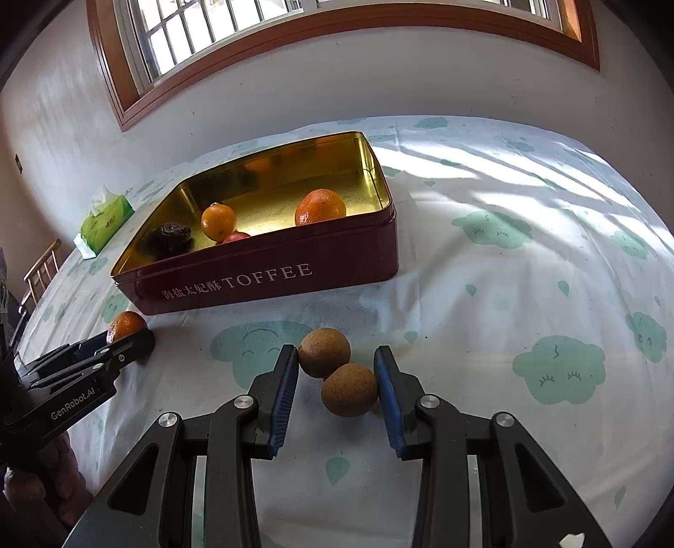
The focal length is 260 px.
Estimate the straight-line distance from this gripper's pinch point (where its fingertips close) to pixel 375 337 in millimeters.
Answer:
25

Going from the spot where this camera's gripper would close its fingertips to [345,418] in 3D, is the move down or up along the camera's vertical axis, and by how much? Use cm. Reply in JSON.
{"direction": "down", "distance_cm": 2.6}

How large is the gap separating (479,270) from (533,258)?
5.2 cm

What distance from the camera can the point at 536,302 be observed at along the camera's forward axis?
128 millimetres

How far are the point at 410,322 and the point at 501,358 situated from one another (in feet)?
0.186

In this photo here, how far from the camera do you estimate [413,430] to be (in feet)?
0.223

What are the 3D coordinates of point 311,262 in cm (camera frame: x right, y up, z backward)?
(-1.4, 1.5, -15.1)

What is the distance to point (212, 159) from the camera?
48.3 cm

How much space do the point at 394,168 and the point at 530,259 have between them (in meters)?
0.183

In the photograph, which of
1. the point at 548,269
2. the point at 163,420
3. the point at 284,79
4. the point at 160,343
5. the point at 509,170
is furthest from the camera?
the point at 284,79

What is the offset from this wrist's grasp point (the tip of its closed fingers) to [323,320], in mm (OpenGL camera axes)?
(-8, 17, -24)

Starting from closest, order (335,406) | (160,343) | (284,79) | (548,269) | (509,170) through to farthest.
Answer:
(335,406)
(548,269)
(160,343)
(509,170)
(284,79)

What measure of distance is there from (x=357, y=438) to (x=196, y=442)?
2.82 inches

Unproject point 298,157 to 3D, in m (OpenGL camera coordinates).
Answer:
(-0.042, 0.147, -0.266)

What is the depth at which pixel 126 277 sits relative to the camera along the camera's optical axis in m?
0.156

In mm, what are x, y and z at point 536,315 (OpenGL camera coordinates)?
(122, -17, -122)

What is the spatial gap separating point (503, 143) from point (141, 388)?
528mm

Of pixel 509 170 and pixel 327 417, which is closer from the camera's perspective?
pixel 327 417

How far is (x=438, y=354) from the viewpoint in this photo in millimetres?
124

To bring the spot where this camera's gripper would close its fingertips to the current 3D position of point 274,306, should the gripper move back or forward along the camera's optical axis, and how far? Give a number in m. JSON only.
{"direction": "forward", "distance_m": 0.039}

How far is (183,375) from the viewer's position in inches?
5.66

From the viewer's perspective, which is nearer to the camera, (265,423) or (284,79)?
(265,423)

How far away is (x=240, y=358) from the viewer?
0.479ft

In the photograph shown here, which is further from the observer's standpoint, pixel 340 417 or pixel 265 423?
pixel 340 417

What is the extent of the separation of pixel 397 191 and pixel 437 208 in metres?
0.046

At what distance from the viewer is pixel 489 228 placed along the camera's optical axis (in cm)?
17.7

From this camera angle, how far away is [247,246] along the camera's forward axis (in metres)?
0.141
